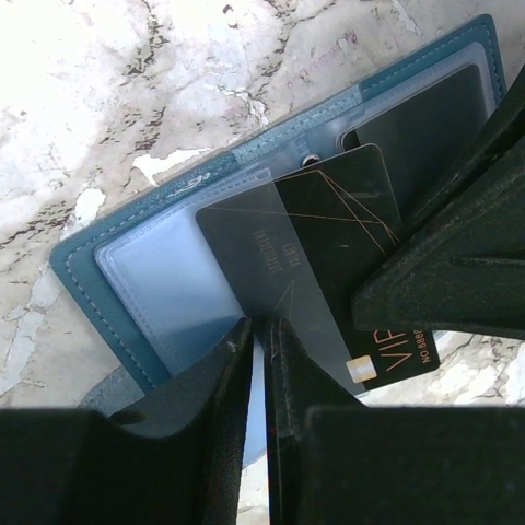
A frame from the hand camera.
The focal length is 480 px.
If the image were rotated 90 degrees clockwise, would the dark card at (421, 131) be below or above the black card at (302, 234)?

below

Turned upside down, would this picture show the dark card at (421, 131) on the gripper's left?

yes

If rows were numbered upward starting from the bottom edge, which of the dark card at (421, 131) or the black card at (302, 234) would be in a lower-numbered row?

the black card

